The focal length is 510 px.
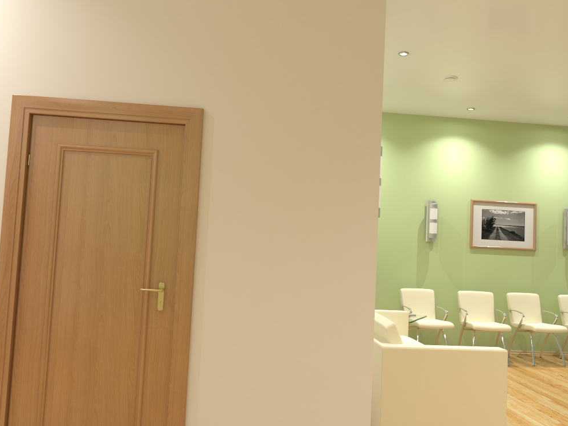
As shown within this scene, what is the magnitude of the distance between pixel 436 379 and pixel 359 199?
54.1 inches

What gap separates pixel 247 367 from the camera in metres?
2.83

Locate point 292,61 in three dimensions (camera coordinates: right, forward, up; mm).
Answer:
(52, 2959, 883)

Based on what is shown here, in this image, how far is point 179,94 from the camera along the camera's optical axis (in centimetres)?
288

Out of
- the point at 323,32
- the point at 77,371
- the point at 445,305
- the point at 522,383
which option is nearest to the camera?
the point at 77,371

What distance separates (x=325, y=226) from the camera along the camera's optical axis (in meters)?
2.92

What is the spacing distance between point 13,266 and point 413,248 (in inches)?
217

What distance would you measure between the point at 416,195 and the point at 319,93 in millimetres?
4599

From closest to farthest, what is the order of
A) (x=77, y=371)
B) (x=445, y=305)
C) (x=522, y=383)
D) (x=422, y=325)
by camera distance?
(x=77, y=371) < (x=522, y=383) < (x=422, y=325) < (x=445, y=305)

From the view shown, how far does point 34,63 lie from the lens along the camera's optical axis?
2818 millimetres

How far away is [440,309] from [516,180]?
2188 mm

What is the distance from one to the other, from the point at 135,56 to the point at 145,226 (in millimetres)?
958

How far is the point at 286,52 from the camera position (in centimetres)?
296

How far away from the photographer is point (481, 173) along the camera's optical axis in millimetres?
7338

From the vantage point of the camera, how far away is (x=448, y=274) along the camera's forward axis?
7.19 metres

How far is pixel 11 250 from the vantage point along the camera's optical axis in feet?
8.95

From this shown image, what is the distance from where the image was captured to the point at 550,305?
732 centimetres

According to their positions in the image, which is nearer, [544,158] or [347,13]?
[347,13]

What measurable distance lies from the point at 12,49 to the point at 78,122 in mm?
537

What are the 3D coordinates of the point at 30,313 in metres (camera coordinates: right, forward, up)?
(-1.36, 2.74, -0.54)

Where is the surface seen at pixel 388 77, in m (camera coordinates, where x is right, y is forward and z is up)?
(1.19, 5.79, 1.55)

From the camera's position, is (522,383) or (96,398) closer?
(96,398)
